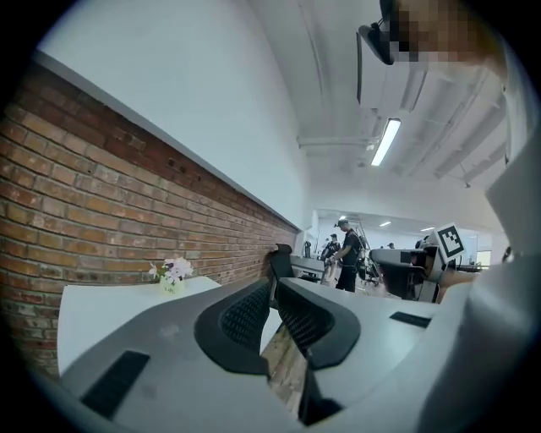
Check whether the black office chair near 279,261 lies at a greater depth than point 296,186.
[1] Yes
[2] No
Answer:
2
Check whether point 282,227 lies at a greater depth than point 224,211.
[1] Yes
[2] No
Answer:
1
Check whether point 297,119 lies at a greater depth than point 311,299.
[1] No
[2] Yes
Answer:
2
Check whether point 215,122 lies at a greater depth than point 325,123.
[1] No
[2] Yes
Answer:
1
Determine the distance from the black office chair near 279,261 to point 297,119.
[1] 7.9 feet
[2] 13.0 feet
Answer:
1
Could you tell me how far apart point 311,299 and point 296,186 really are?
[1] 13.3 feet
[2] 7.3 feet
Answer:
2
